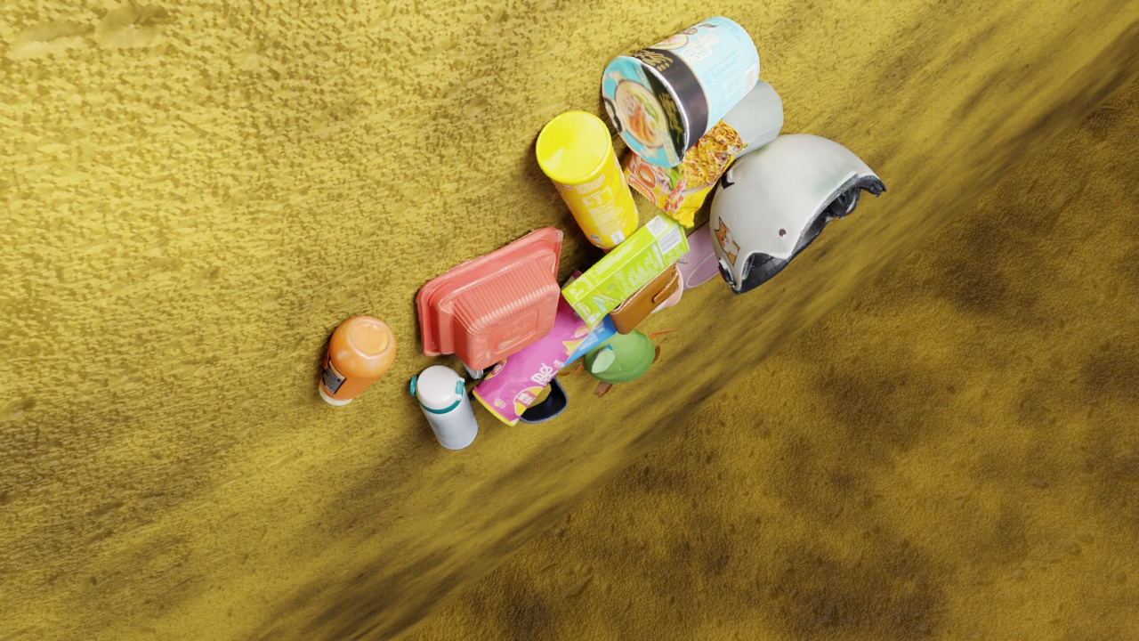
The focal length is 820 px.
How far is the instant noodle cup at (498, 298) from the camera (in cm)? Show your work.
Edges: (420, 334), (558, 272)
Real size across the line of sight ≈ 17.7 cm
Size in the image = √((558 − 420)² + (334 − 272)²) = 151 px
Distance = focal length × real size ÷ size in the image = 820 × 17.7 ÷ 151 = 96.1 cm
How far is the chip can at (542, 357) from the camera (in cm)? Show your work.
Edges: (578, 315), (489, 411)
Real size across the line of sight ≈ 17.0 cm
Size in the image = √((578 − 489)² + (411 − 315)²) = 131 px
Distance = focal length × real size ÷ size in the image = 820 × 17.0 ÷ 131 = 106.4 cm
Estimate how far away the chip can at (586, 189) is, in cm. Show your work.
Edges: (553, 118), (630, 234)
Real size across the line of sight ≈ 14.5 cm
Size in the image = √((630 − 553)² + (234 − 118)²) = 139 px
Distance = focal length × real size ÷ size in the image = 820 × 14.5 ÷ 139 = 85.5 cm
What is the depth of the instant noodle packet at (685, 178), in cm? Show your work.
Edges: (722, 120), (662, 212)
Real size across the line of sight ≈ 11.6 cm
Size in the image = √((722 − 662)² + (212 − 120)²) = 110 px
Distance = focal length × real size ÷ size in the image = 820 × 11.6 ÷ 110 = 86.5 cm
